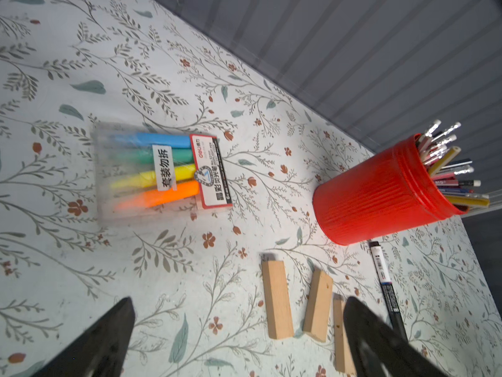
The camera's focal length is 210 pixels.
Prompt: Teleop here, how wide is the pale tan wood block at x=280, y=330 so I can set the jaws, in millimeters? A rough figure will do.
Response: 29 mm.

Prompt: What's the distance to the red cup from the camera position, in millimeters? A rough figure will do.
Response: 263 mm.

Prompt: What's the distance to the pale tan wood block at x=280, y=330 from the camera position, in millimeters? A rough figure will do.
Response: 229 mm.

